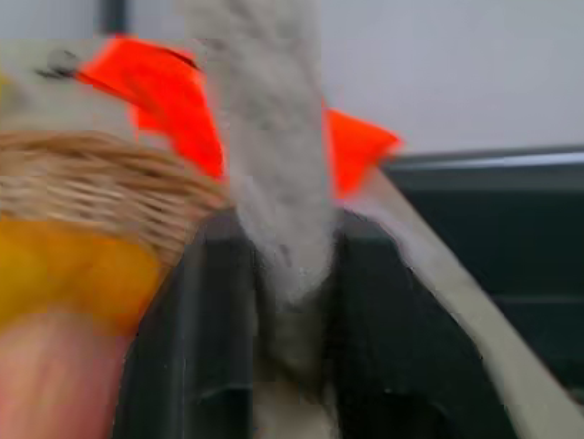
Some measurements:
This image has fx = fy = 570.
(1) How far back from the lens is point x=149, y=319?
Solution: 0.062 meters
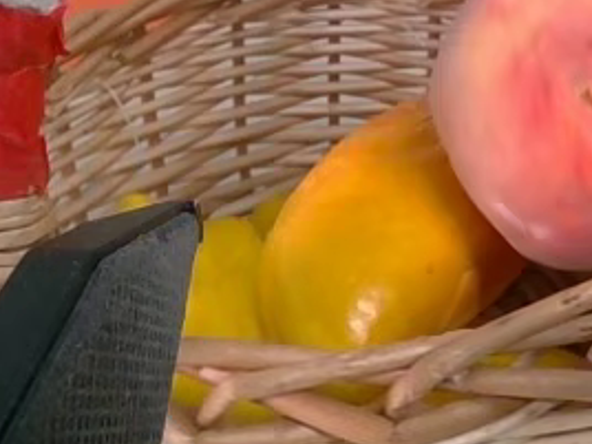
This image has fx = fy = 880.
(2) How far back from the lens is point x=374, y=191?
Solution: 0.196 meters
